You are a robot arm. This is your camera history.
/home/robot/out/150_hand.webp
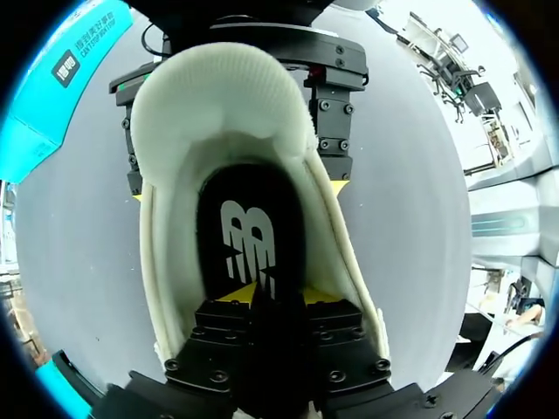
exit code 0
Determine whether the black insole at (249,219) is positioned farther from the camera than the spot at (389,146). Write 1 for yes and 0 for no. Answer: 0
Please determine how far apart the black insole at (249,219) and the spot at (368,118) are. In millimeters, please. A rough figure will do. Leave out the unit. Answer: 176
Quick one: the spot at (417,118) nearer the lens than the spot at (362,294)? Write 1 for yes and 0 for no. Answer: 0
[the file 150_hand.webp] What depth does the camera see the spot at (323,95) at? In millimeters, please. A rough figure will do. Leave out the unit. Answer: 77
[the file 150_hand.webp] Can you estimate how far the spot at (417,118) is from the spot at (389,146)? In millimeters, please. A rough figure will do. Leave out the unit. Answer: 115
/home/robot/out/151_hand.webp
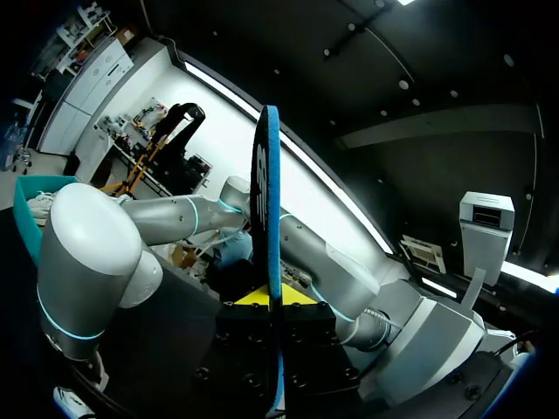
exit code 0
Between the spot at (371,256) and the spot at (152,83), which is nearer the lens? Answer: spot at (152,83)
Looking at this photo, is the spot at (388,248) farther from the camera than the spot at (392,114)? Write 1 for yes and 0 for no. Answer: 1
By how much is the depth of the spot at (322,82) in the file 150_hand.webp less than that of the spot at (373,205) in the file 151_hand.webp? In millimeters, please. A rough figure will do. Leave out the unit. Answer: 3361
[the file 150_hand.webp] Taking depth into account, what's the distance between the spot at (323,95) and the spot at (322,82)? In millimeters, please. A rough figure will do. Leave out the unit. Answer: 9
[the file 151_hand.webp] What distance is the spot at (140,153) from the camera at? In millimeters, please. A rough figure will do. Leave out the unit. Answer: 2054
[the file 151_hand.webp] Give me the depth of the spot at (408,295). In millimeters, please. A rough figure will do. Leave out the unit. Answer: 392
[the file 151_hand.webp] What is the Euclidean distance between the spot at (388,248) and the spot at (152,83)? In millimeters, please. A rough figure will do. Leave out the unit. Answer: 6260
